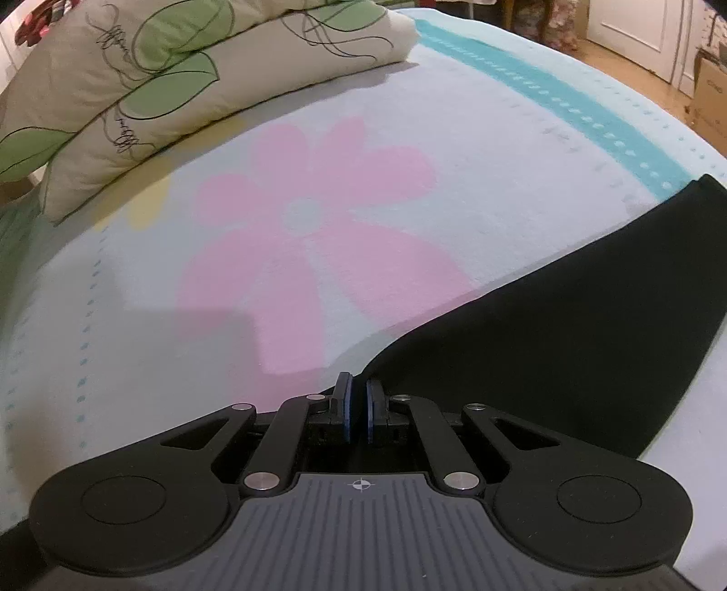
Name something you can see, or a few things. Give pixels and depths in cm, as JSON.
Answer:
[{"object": "large pink flower", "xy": [314, 237], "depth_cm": 23.7}, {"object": "black pants", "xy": [568, 328], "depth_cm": 16.1}, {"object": "pale blue blanket", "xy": [409, 137], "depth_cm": 29.0}]

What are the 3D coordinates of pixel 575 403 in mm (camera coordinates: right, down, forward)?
(108, 50, 141)

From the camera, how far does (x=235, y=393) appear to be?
18.3 cm

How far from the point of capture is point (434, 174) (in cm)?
25.5

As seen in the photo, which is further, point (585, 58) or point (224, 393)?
point (585, 58)

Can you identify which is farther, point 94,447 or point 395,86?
point 395,86

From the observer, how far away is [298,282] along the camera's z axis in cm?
21.8

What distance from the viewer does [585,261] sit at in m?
0.173

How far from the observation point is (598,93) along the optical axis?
0.319 meters

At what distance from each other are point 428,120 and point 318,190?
145 mm

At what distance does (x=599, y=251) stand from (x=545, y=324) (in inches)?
2.79

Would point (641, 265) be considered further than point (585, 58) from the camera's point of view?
No

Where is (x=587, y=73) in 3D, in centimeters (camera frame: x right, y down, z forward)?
(36.7, -37.2, 35.9)

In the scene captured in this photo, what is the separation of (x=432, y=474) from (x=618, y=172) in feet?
1.063

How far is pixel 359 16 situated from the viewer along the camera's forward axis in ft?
1.105

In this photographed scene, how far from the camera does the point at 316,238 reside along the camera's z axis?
23.6 centimetres

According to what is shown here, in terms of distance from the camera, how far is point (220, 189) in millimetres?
293

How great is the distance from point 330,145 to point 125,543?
328 millimetres
